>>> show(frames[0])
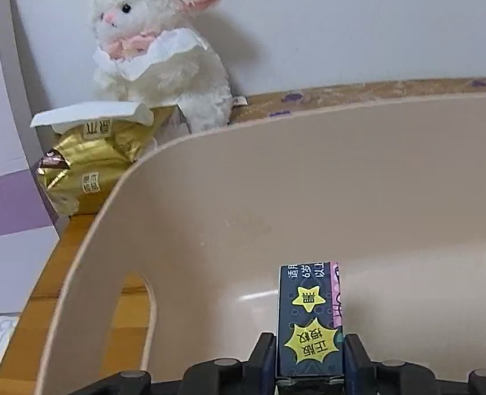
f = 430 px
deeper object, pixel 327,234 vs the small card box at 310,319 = pixel 327,234
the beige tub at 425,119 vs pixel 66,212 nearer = beige tub at 425,119
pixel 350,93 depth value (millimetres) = 521
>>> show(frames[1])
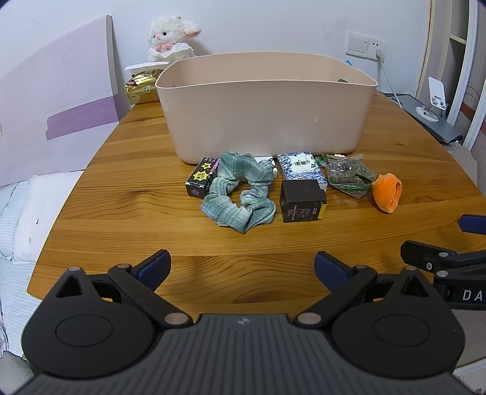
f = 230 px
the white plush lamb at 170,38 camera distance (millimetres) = 487
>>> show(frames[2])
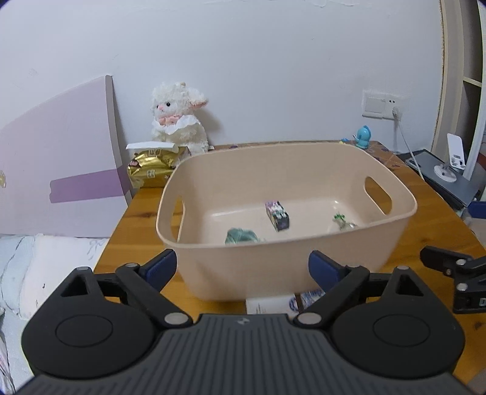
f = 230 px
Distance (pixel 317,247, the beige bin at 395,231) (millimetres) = 98
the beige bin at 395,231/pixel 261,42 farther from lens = pixel 261,42
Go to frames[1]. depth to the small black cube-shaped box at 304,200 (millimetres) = 215
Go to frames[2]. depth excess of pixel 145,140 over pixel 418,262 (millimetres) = 400
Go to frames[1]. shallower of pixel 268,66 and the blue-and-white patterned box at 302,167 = blue-and-white patterned box at 302,167
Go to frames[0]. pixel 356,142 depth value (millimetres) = 225
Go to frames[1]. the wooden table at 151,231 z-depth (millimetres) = 231
